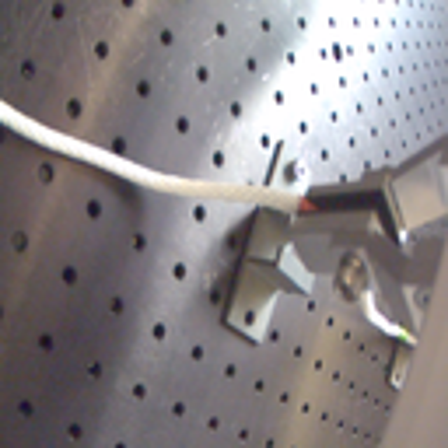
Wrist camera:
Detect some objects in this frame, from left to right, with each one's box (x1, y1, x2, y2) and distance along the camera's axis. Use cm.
white cable: [0, 102, 301, 214], 12.6 cm
gray metal bracket: [228, 144, 315, 343], 18.3 cm

